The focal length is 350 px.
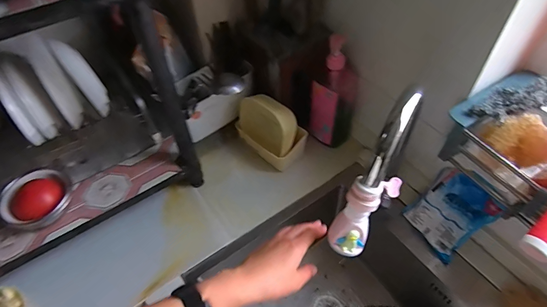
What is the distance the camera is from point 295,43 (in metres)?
0.73

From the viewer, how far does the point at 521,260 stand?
65.2 centimetres

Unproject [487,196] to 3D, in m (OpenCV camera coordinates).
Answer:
(0.378, 0.077, 0.622)

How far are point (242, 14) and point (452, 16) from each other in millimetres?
459

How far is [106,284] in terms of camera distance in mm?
697

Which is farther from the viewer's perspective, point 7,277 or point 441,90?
point 441,90

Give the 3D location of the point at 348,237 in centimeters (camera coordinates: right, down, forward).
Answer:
(9.5, 10.8, 44.9)

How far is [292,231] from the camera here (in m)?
0.49

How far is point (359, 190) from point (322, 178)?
43.3 centimetres

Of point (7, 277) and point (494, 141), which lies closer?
point (494, 141)

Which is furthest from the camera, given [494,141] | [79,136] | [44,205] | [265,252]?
[79,136]

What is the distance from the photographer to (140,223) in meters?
0.73

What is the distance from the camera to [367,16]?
0.78 meters

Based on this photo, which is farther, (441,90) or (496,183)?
(441,90)

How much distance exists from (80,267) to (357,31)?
75.8cm

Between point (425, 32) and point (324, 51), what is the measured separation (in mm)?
245

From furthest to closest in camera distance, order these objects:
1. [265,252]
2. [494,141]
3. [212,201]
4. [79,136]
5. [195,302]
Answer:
1. [212,201]
2. [79,136]
3. [494,141]
4. [265,252]
5. [195,302]

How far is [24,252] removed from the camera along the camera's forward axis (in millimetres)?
609

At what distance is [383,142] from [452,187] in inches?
13.14

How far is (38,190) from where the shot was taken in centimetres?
63.5

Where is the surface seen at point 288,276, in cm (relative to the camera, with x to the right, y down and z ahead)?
(1.8, 15.0, 42.9)

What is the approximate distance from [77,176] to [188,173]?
0.720 ft

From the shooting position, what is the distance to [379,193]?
1.391 feet
